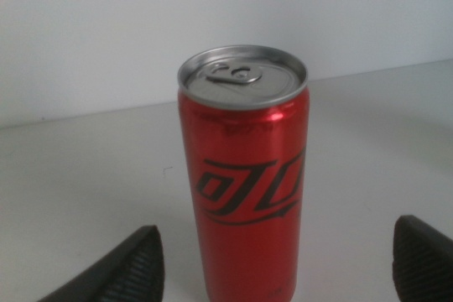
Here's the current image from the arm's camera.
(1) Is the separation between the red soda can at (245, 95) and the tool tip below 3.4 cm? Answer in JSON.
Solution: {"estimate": false}
